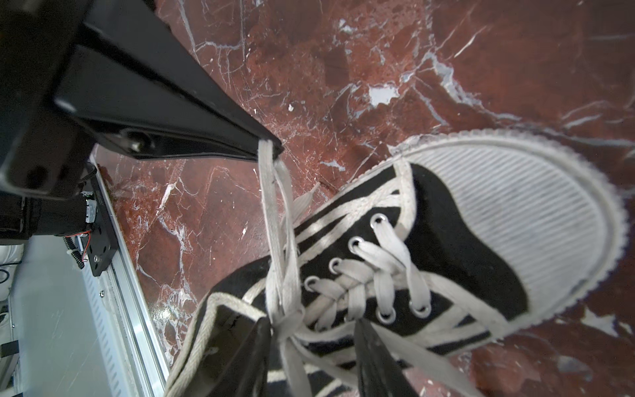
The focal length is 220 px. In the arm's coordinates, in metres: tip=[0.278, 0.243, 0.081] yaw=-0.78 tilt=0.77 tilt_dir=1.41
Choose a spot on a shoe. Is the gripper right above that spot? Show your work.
Shoe: pixel (468, 239)
Going straight down, the gripper lands at: (307, 328)
Error right in the picture ≈ 0.063 m
Error up in the picture ≈ 0.034 m
Picture right, in the arm's axes = (cos(yaw), sin(yaw)) = (cos(-0.78), sin(-0.78)) = (0.711, -0.703)
Picture up, in the arm's axes = (-sin(yaw), cos(yaw)) = (0.703, 0.711)
Move = error right × picture right + error up × picture up = 0.063 × (0.711, -0.703) + 0.034 × (0.703, 0.711) = (0.069, -0.020) m
Target = tip + move = (0.278, 0.243) + (0.069, -0.020) = (0.347, 0.223) m
Distance to move = √(0.069² + (-0.020)²) = 0.072 m
Lined up (within 0.02 m)? 0.072 ≥ 0.02, so no
